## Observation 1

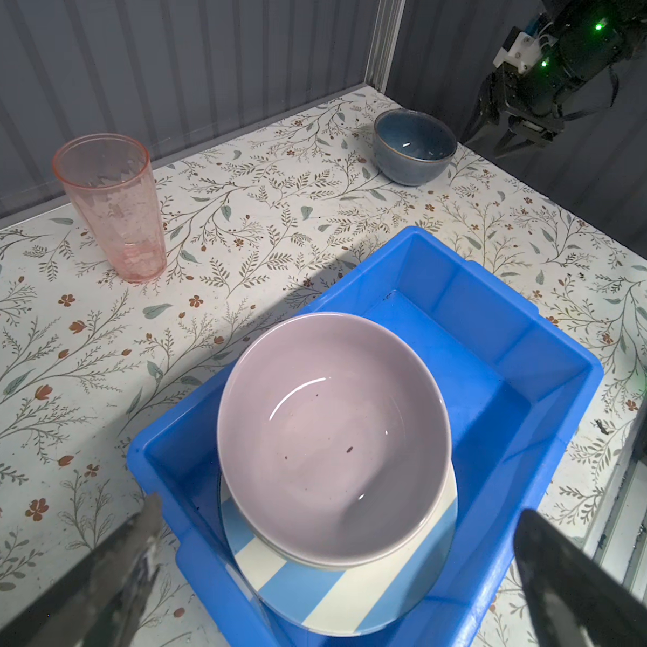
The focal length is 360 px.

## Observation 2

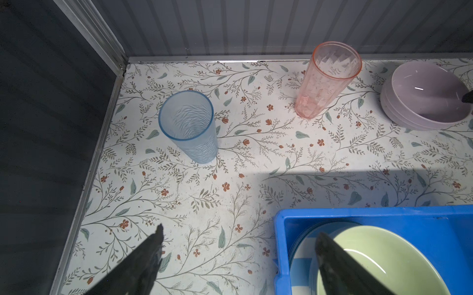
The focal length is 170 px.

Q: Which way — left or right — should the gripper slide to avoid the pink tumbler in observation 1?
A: Right.
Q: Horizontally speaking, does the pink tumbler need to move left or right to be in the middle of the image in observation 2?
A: Left.
